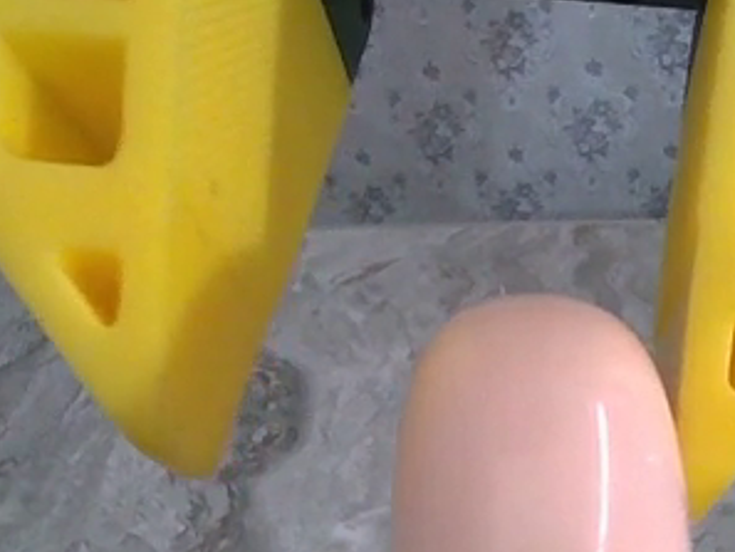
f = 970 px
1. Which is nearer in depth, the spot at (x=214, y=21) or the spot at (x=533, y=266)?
The spot at (x=214, y=21).
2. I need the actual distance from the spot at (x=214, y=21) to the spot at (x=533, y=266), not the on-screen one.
55.7 centimetres.
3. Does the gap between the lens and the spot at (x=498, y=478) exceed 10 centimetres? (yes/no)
No.
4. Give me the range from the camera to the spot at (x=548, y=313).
6.7 centimetres.
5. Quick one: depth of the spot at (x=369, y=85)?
72.7 centimetres.
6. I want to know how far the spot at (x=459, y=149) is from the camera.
74.0 centimetres.
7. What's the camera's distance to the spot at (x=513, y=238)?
66.0 centimetres.
